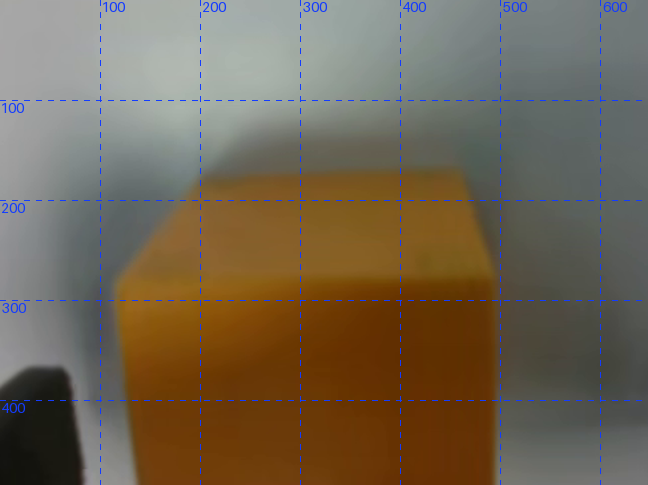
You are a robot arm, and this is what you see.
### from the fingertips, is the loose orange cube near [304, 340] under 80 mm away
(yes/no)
yes

